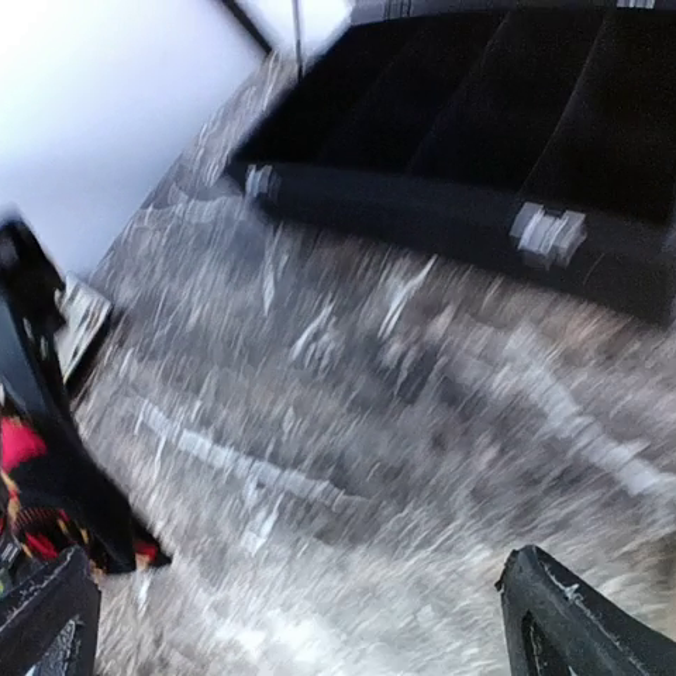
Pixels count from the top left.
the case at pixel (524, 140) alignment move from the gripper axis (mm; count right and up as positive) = [145, 86]
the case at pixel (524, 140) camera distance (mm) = 272
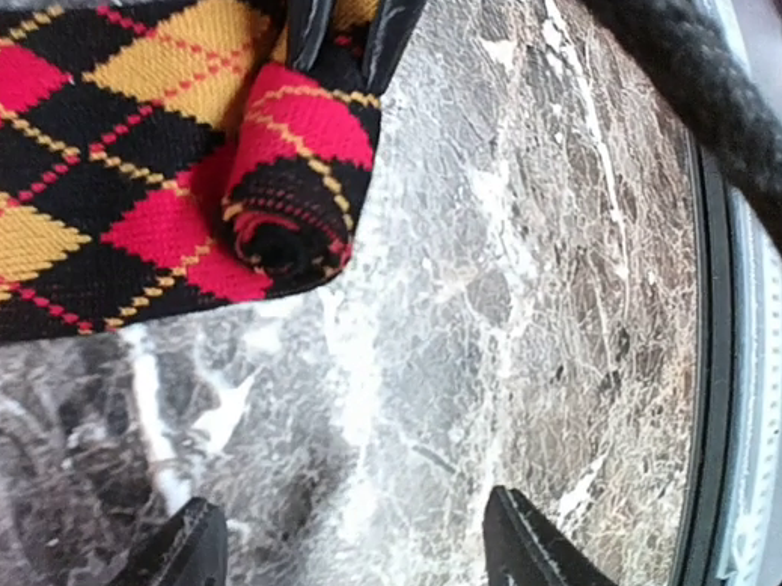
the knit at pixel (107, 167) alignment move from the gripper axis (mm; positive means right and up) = [-53, 61]
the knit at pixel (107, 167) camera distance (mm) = 101
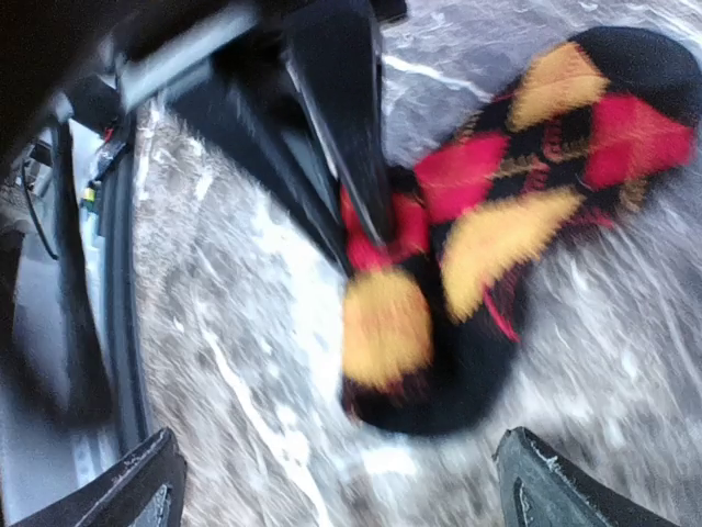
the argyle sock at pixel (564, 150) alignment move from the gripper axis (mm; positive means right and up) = [77, 75]
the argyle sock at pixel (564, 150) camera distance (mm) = 110
